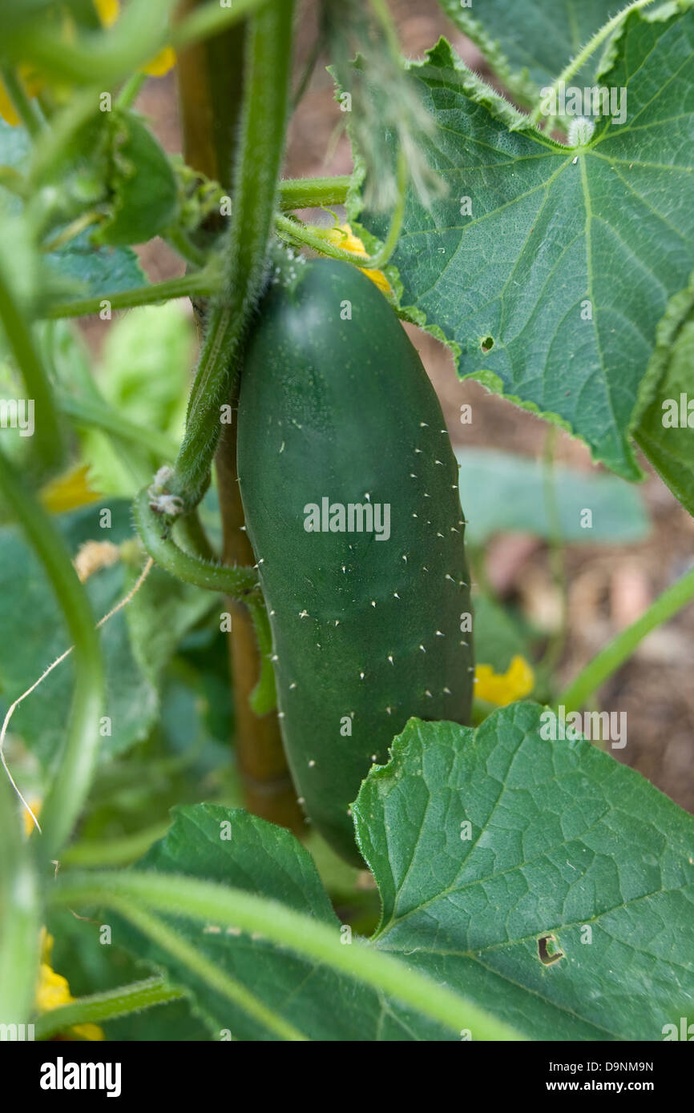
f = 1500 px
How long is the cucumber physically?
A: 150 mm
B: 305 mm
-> A
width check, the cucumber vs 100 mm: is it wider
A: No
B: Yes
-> A
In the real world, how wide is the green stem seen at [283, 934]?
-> 8 mm
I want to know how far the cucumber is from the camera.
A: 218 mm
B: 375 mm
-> B
